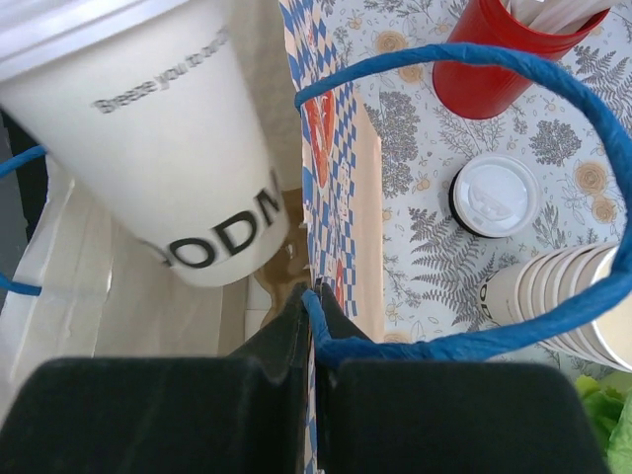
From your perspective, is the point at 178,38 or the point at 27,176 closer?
the point at 178,38

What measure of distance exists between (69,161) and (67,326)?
0.108 m

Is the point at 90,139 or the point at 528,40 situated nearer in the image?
the point at 90,139

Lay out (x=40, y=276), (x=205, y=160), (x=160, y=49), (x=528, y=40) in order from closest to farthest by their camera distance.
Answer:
1. (x=160, y=49)
2. (x=205, y=160)
3. (x=40, y=276)
4. (x=528, y=40)

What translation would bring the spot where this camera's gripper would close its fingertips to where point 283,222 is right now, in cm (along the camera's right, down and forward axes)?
(-1.4, -2.8, 3.4)

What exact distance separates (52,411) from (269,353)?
5.2 cm

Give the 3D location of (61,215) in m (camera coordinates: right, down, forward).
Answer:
(-0.122, -0.012, 0.184)

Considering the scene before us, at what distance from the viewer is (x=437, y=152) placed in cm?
45.9

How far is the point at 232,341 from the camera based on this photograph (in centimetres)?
37.3

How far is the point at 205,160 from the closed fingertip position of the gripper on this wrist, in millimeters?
62

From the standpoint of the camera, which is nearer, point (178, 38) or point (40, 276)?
point (178, 38)

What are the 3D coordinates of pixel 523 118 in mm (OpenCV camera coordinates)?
(252, -150, 467)

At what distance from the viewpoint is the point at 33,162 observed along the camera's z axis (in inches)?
17.61

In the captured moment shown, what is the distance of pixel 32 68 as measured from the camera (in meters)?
0.095

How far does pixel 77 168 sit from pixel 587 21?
0.403 metres

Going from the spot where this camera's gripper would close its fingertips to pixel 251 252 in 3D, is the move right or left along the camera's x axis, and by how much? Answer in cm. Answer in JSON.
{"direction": "left", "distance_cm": 2.6}

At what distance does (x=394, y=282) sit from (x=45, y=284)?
1.104 ft

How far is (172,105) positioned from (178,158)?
0.69 inches

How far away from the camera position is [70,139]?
0.114 metres

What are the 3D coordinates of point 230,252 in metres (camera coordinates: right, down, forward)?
(-0.035, 0.004, 0.160)

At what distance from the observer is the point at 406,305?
43.5 cm

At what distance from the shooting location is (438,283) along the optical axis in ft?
1.439

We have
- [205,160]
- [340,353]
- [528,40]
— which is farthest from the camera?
[528,40]

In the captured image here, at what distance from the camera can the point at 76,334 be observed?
19.8cm

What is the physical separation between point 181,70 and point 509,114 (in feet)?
1.515

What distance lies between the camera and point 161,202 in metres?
0.134

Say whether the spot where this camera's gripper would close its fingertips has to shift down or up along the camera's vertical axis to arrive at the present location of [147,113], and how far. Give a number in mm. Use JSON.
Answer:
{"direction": "up", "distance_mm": 56}
